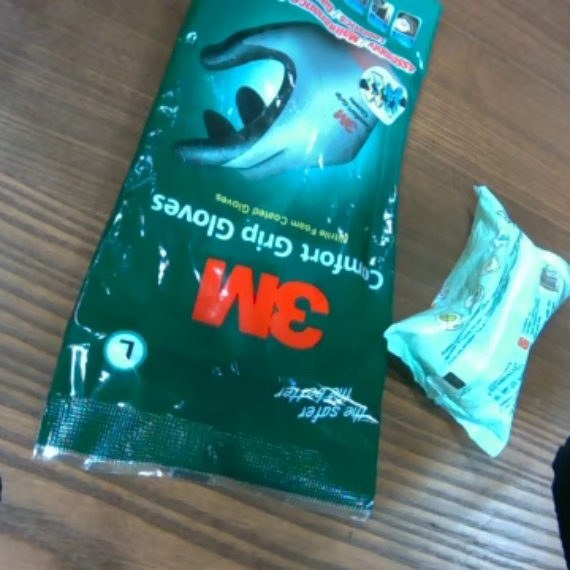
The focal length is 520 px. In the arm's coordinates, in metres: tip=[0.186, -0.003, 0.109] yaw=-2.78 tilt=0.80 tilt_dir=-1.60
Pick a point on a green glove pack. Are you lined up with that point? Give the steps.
Green glove pack: at (217, 387)
Going straight down, the gripper lands at: (172, 444)
Error right in the picture ~ 0.016 m
Error up in the picture ~ 0.023 m
Picture right, in the arm's axes = (cos(yaw), sin(yaw)) = (cos(-2.78), sin(-2.78)) = (-0.935, -0.354)
Picture up, in the arm's axes = (-sin(yaw), cos(yaw)) = (0.354, -0.935)
Move = error right * picture right + error up * picture up = 0.016 * (-0.935, -0.354) + 0.023 * (0.354, -0.935) = (-0.007, -0.027) m
Goal = tip + move = (0.186, -0.003) + (-0.007, -0.027) = (0.179, -0.030) m
Length of the move = sqrt((-0.007)**2 + (-0.027)**2) = 0.028 m
Lined up (within 0.02 m)? 0.028 >= 0.02, so no
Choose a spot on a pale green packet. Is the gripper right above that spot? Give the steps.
Pale green packet: at (461, 342)
Going straight down, the gripper lands at: (172, 444)
Error right in the picture ~ 0.130 m
Error up in the picture ~ 0.047 m
Picture right, in the arm's axes = (cos(yaw), sin(yaw)) = (cos(-2.78), sin(-2.78)) = (-0.935, -0.354)
Picture up, in the arm's axes = (-sin(yaw), cos(yaw)) = (0.354, -0.935)
Move = error right * picture right + error up * picture up = 0.130 * (-0.935, -0.354) + 0.047 * (0.354, -0.935) = (-0.105, -0.090) m
Goal = tip + move = (0.186, -0.003) + (-0.105, -0.090) = (0.081, -0.093) m
Length of the move = sqrt((-0.105)**2 + (-0.090)**2) = 0.138 m
Lined up (within 0.02 m)? 0.138 >= 0.02, so no
